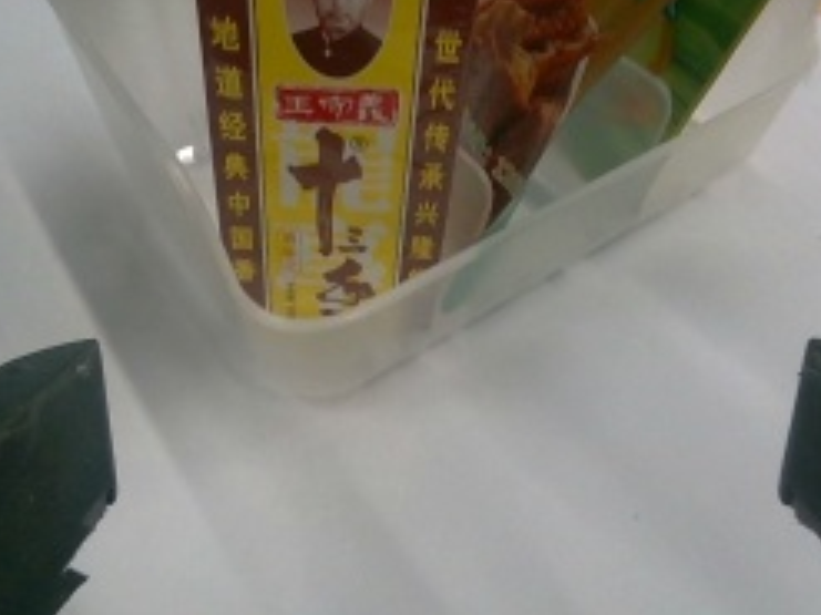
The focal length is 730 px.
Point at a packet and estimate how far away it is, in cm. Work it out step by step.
Position in the image: (353, 201)
Opposite edges: (209, 123), (459, 120)
Size in the image = √((459 − 209)² + (123 − 120)²) = 250 px
Actual size ≈ 5.8 cm
Distance from the camera = focal length × actual size / size in the image = 730 × 5.8 / 250 = 16.9 cm
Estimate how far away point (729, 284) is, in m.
0.25
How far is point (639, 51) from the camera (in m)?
0.22
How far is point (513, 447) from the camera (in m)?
0.21
